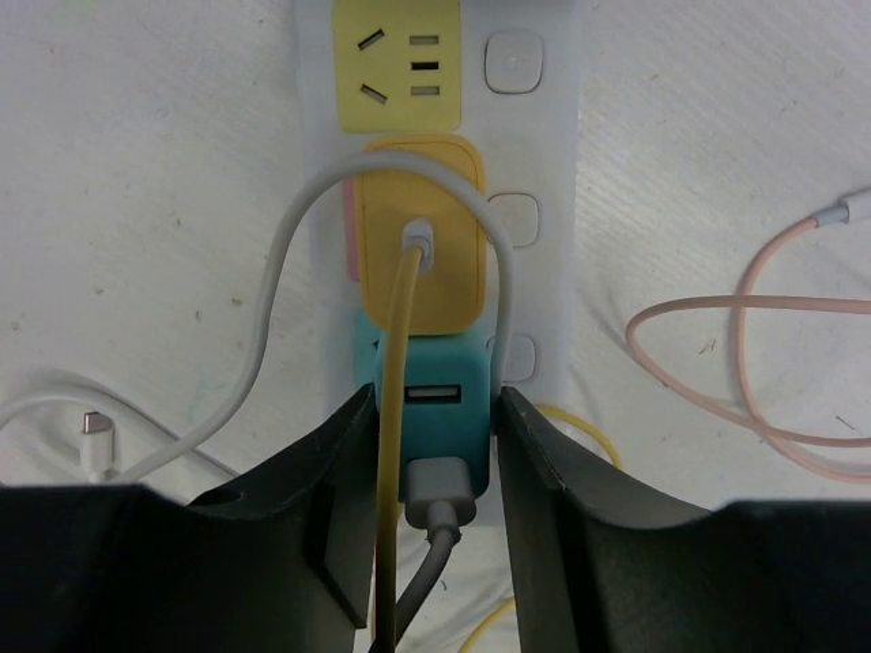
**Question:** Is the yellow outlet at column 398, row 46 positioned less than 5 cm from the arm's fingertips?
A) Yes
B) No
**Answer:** B)

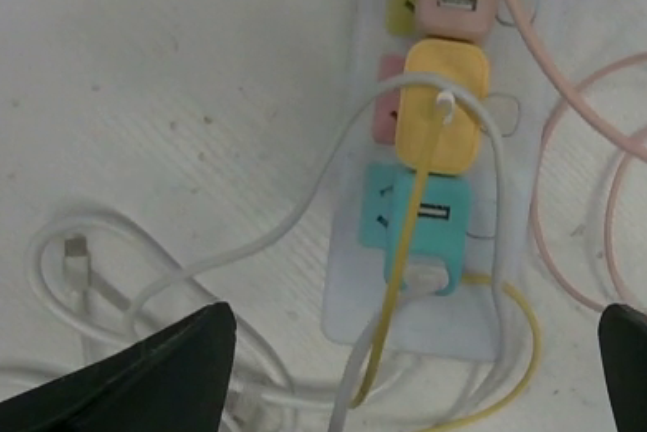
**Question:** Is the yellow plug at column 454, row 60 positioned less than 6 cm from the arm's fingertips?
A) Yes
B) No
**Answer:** B)

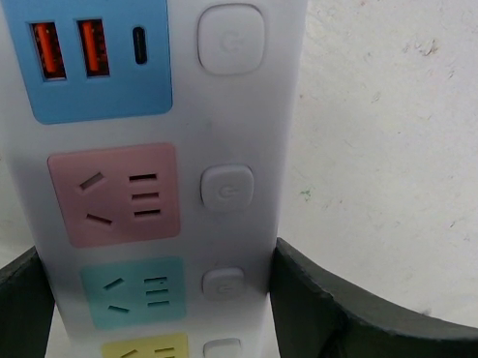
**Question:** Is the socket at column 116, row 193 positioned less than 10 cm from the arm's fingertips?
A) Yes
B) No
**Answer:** A)

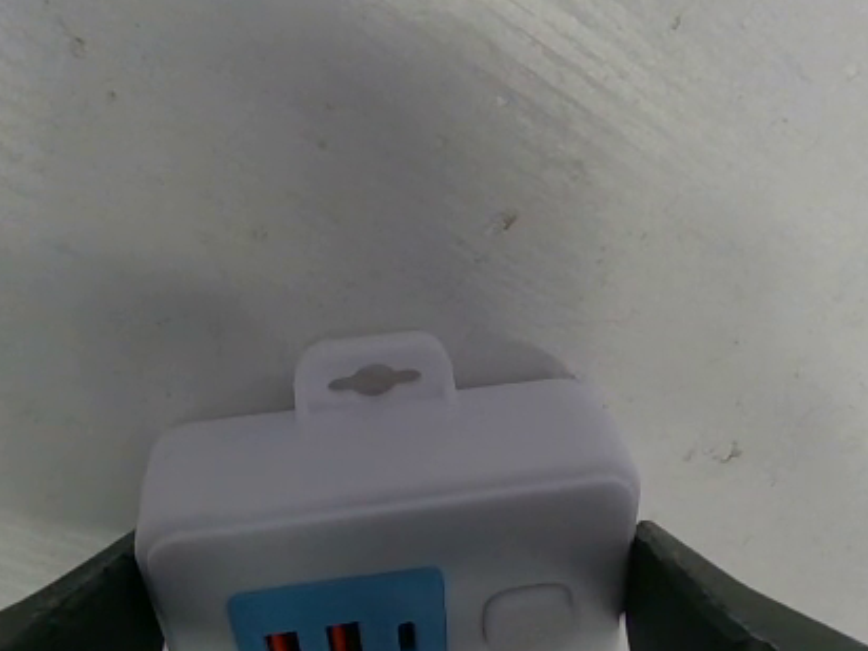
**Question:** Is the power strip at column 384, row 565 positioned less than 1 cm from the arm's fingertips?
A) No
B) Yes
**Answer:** A)

